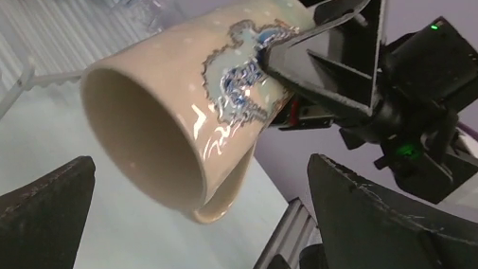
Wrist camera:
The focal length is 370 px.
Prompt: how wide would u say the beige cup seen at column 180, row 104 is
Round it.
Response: 3 inches.

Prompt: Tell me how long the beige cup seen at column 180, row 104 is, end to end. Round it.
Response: 5 inches.

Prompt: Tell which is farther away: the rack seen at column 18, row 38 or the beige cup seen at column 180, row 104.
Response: The rack.

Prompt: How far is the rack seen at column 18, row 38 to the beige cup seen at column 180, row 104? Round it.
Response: 11 inches.

